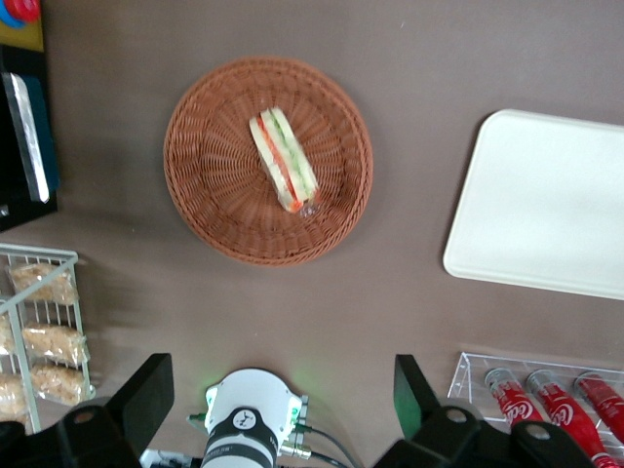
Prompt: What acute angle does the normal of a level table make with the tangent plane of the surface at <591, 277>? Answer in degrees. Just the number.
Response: 90

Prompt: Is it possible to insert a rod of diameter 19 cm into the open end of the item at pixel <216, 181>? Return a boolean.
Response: true

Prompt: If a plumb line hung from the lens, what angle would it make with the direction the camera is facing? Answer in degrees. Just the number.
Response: 21

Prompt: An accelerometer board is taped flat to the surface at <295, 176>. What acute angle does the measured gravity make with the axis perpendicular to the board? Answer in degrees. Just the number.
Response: 38

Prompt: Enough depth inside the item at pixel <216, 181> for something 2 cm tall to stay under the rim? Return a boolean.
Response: true

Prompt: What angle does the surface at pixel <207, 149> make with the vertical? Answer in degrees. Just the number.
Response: 89

